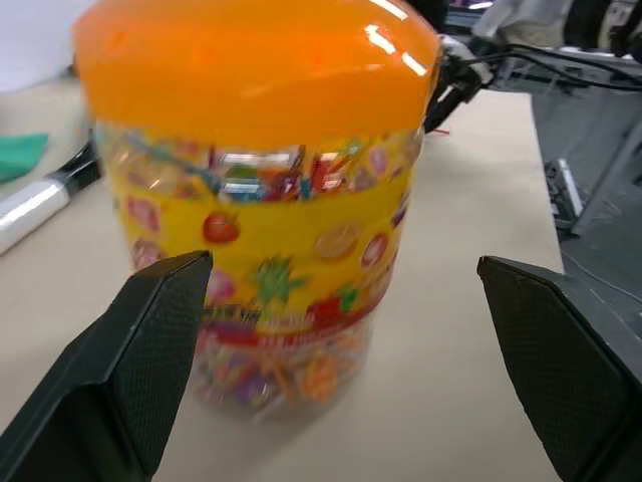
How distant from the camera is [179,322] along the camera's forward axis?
0.254 ft

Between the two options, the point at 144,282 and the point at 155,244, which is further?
the point at 155,244

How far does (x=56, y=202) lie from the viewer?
0.331 meters

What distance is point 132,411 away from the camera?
6.0cm

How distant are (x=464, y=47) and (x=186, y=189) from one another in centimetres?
39.6

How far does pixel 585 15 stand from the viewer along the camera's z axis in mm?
338

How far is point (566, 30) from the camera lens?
35.4cm

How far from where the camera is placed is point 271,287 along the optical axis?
0.130 meters

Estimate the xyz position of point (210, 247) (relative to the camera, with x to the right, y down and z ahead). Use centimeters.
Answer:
(-3.3, 0.2, 12.0)

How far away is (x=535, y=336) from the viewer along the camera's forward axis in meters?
0.076

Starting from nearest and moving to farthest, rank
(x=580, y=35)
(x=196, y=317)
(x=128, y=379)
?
(x=128, y=379) → (x=196, y=317) → (x=580, y=35)

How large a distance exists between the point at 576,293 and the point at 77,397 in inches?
3.22

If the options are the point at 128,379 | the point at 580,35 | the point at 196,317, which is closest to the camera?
the point at 128,379

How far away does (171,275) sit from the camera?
0.249 feet

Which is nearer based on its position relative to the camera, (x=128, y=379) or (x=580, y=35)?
(x=128, y=379)

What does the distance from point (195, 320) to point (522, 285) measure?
0.233ft

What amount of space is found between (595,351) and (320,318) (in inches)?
3.68

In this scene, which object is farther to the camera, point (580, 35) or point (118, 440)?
point (580, 35)

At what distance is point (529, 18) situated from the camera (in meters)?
0.367

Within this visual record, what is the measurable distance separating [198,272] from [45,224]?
0.322 m

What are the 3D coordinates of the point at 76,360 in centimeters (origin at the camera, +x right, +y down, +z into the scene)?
(-3.6, 1.7, 5.7)

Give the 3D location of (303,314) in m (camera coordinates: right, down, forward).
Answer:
(-0.006, 0.025, 0.139)
